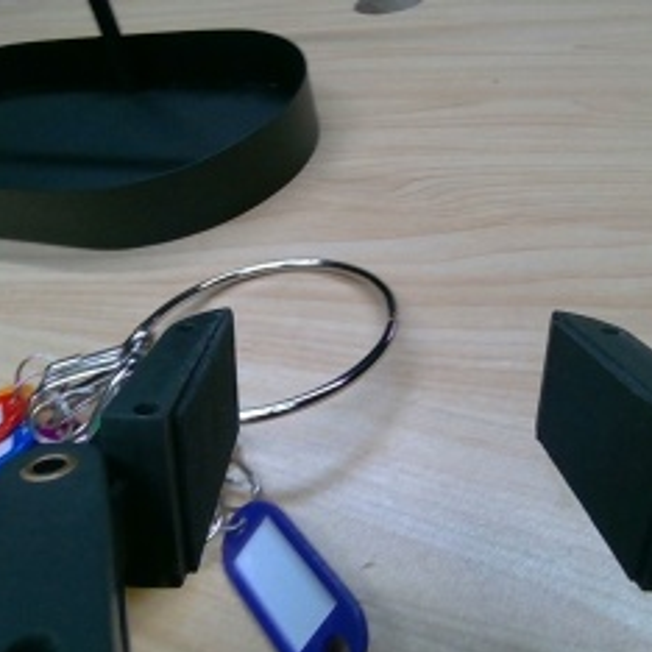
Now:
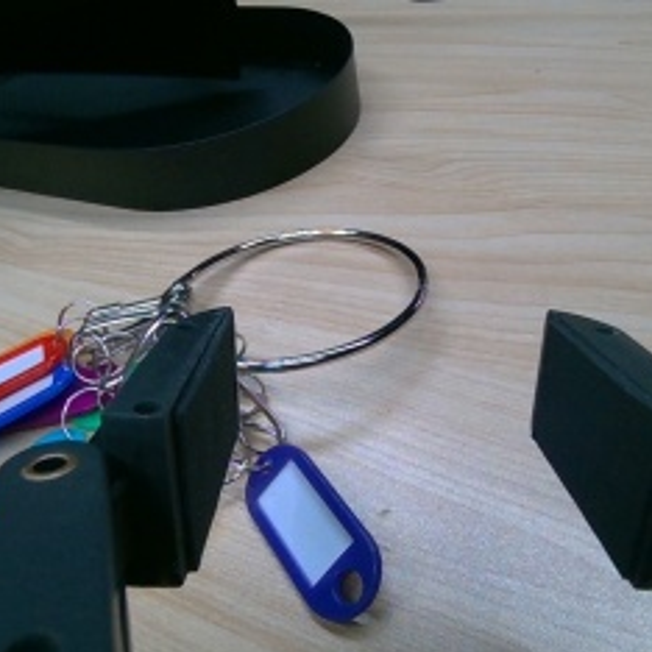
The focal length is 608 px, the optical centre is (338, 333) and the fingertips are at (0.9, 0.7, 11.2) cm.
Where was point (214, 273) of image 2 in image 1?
[178, 313]
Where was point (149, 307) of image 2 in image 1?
[110, 358]
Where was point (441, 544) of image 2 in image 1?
[428, 596]
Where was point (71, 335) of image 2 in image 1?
[30, 393]
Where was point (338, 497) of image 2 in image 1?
[317, 555]
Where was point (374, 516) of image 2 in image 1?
[357, 571]
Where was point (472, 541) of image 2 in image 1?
[460, 591]
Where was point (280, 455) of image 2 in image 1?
[255, 511]
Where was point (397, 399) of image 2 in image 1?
[374, 440]
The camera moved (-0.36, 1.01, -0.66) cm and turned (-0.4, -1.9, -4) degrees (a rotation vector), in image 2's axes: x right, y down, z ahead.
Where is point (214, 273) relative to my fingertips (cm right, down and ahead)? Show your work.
In image 1: (178, 313)
Lens distortion: small
With the camera's turn undone = (178, 313) rotated by (0.4, 1.9, 4) degrees = (201, 299)
Parallax in y = 299 - 273 = 26 px
Pixels from centre = 299 - 333 = -34 px
Depth = (focal length * move down - pixels from centre * move ahead) / parallax = (608 * 1.01 - (-34) * (-0.66)) / 26 = (614.08 - 22.44) / 26 = 591.64 / 26 = 22.8 cm
Right of the camera = (x - centre x) * depth / focal length = (214 - 338) * 22.8 / 608 = -4.7 cm
Down from the camera = (y - centre y) * depth / focal length = (273 - 333) * 22.8 / 608 = -2.2 cm
From the fingertips = (right, down, depth) - fingertips = (-4.7, -2.2, 22.8) - (0.9, 0.7, 11.2) = (-5.6, -2.9, 11.6) cm
Between the fingers? no
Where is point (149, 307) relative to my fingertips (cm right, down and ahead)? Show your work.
In image 1: (110, 358)
Lens distortion: small
With the camera's turn undone = (110, 358) rotated by (0.4, 1.9, 4) degrees = (132, 338)
Parallax in y = 338 - 307 = 31 px
Pixels from centre = 338 - 333 = 5 px
Depth = (focal length * move down - pixels from centre * move ahead) / parallax = (608 * 1.01 - 5 * (-0.66)) / 31 = (614.08 - (-3.3)) / 31 = 617.38 / 31 = 19.9 cm
Right of the camera = (x - centre x) * depth / focal length = (149 - 338) * 19.9 / 608 = -6.2 cm
Down from the camera = (y - centre y) * depth / focal length = (307 - 333) * 19.9 / 608 = -0.9 cm
From the fingertips = (right, down, depth) - fingertips = (-6.2, -0.9, 19.9) - (0.9, 0.7, 11.2) = (-7.1, -1.6, 8.7) cm
Between the fingers? no
